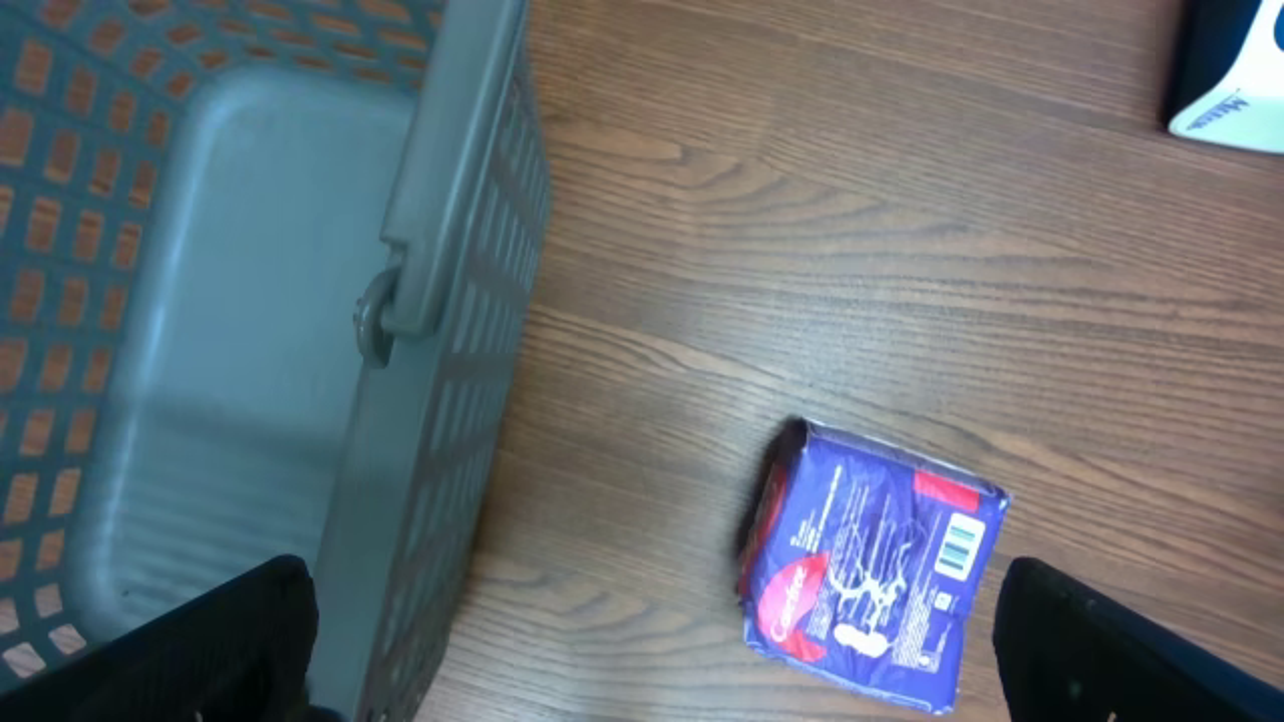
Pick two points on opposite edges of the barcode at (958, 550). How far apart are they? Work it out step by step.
Actual span ≈ 3.3 cm
Edge pixels: (950, 577), (969, 518)
Apparent span = sqrt((969 - 950)^2 + (577 - 518)^2) = 62 px
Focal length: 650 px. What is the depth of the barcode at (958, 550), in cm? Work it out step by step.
Depth = focal length * actual span / apparent span = 650 * 3.3 / 62 = 34.6 cm
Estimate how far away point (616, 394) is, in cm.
41.2
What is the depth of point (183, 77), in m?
0.39
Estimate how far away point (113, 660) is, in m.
0.07
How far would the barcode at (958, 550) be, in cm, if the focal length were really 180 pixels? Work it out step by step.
Depth = focal length * actual span / apparent span = 180 * 3.3 / 62 = 9.6 cm
